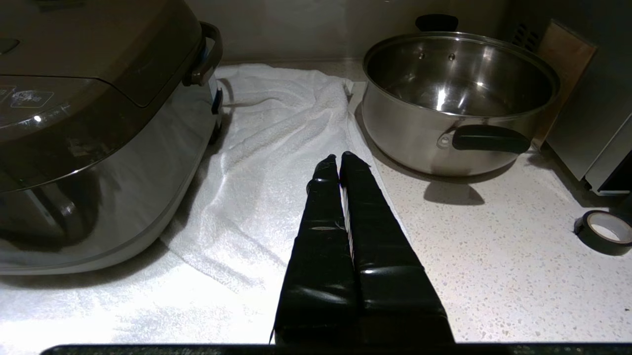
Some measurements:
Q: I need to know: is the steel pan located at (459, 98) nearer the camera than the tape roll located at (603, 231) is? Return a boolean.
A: false
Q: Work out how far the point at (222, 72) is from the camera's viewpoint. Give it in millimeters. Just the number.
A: 610
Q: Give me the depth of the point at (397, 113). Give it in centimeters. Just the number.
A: 39.2
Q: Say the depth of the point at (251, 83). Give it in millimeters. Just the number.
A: 587
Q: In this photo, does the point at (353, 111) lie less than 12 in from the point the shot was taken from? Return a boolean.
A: false
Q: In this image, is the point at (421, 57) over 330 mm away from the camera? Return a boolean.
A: true
